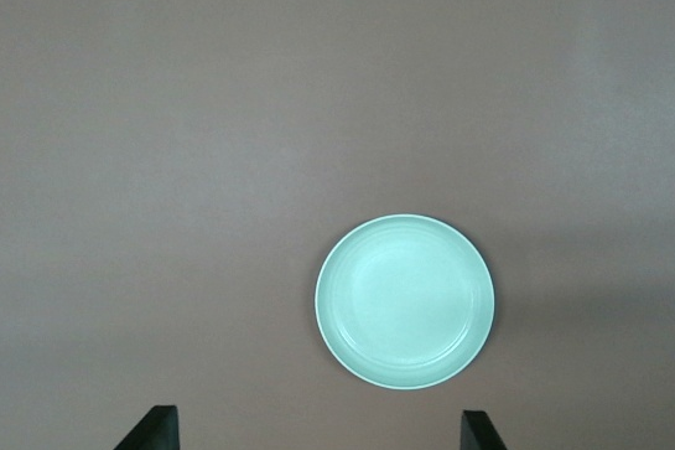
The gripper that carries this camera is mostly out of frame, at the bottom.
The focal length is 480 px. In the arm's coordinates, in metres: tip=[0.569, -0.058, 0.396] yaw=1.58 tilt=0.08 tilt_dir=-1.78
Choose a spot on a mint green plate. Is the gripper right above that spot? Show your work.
Mint green plate: at (403, 301)
Going straight down, the gripper lands at: (370, 281)
Gap right in the image ≈ 0.037 m
Gap up in the image ≈ -0.024 m
Image right, in the arm's axes = (cos(yaw), sin(yaw)) = (cos(1.58), sin(1.58)) = (-0.009, 1.000)
Image up, in the arm's axes = (-sin(yaw), cos(yaw)) = (-1.000, -0.009)
Move = gap right * image right + gap up * image up = 0.037 * (-0.009, 1.000) + (-0.024) * (-1.000, -0.009) = (0.024, 0.037) m
New position = tip + move = (0.569, -0.058) + (0.024, 0.037) = (0.593, -0.021) m
Length of the move = sqrt(0.024^2 + 0.037^2) = 0.044 m
Lined up (within 0.02 m)? 0.044 >= 0.02, so no
